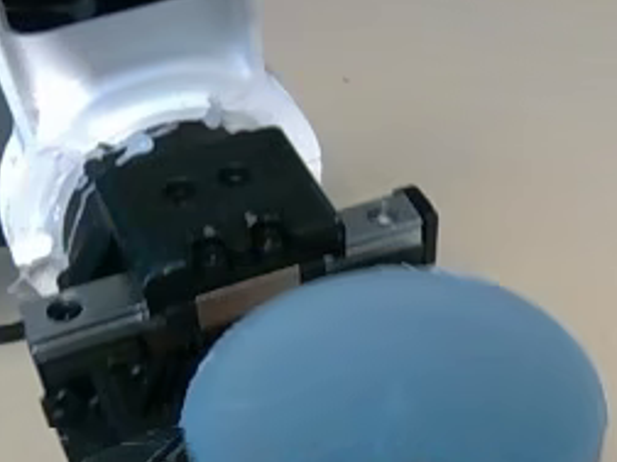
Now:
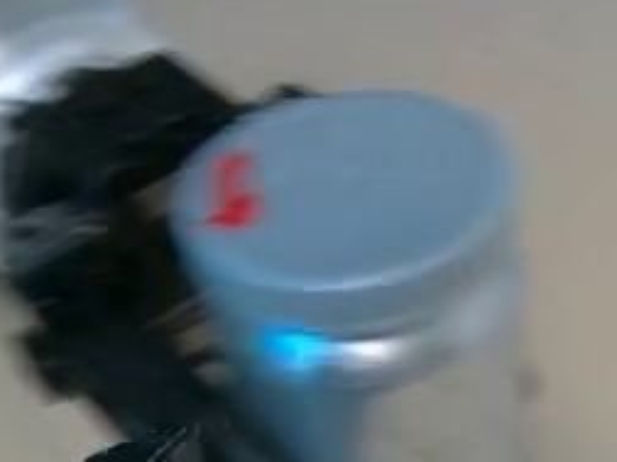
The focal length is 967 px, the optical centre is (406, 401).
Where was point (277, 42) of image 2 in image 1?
[403, 61]
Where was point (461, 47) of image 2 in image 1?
[588, 94]
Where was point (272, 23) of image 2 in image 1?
[401, 40]
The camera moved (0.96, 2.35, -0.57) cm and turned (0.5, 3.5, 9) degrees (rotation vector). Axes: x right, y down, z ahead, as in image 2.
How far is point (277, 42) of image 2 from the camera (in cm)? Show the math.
Same point in image 1: (403, 61)
Lens distortion: small
Without the rotation = (403, 61) rotated by (-0.5, -3.5, -9) degrees = (292, 78)
Parallax in y = 78 - 42 = 36 px
Pixels from centre = 78 - 401 = -323 px
Depth = (focal length · move down - pixels from centre · move ahead) / parallax = (967 · 2.35 - (-323) · (-0.57)) / 36 = (2272.45 - 184.11) / 36 = 2088.34 / 36 = 58.0 cm
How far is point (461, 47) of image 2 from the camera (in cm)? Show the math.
Same point in image 1: (588, 94)
Lens distortion: small
Without the rotation = (588, 94) rotated by (-0.5, -3.5, -9) degrees = (478, 86)
Parallax in y = 86 - 47 = 39 px
Pixels from centre = 86 - 401 = -315 px
Depth = (focal length · move down - pixels from centre · move ahead) / parallax = (967 · 2.35 - (-315) · (-0.57)) / 39 = (2272.45 - 179.55) / 39 = 2092.9 / 39 = 53.7 cm
